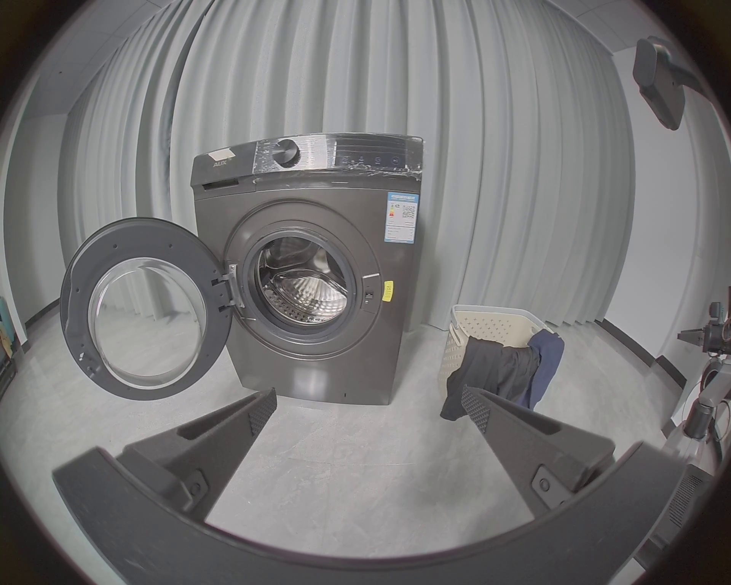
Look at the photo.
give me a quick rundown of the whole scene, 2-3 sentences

A dark front-loading washing machine stands in front of pale floor-length curtains with its round door swung open. To its right, a basket on the floor has dark clothes hanging over its rim. The two jaws of a gripper reach in from the bottom of the view.

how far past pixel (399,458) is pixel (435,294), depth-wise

around 62.7cm

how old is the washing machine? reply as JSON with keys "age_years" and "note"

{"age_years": null, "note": "can't tell the machine's age from a photo"}

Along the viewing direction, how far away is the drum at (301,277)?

around 81.1cm

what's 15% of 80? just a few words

It's 12.

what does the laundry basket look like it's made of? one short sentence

It looks like it's made of light-coloured plastic.

